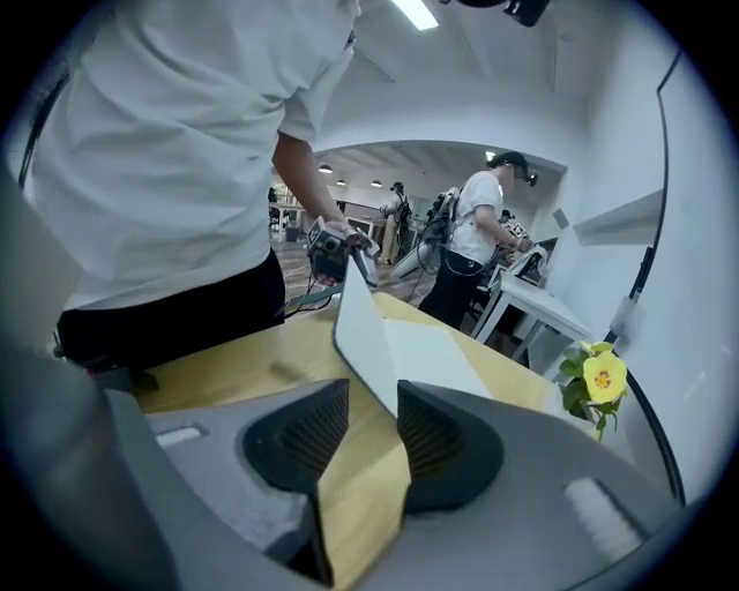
Question: What distance is the spot at pixel (396,187) from the camera at?
Answer: 303.0 centimeters

Question: What distance is the spot at pixel (300,222) from the camera at?
Answer: 366.9 centimeters

Question: What distance is the spot at pixel (453,365) from the camera at?
Answer: 26.9 centimeters

Question: What distance is the spot at pixel (327,432) from the camera at?
Answer: 7.9 centimeters

Question: What distance is the spot at pixel (261,373) from the camera at?
Answer: 19.8 centimeters

Question: What distance is the spot at pixel (295,337) from the camera at?
Answer: 27.2 centimeters

Question: what's the real distance the spot at pixel (328,136) to the spot at pixel (396,187)
Answer: 217.3 centimeters

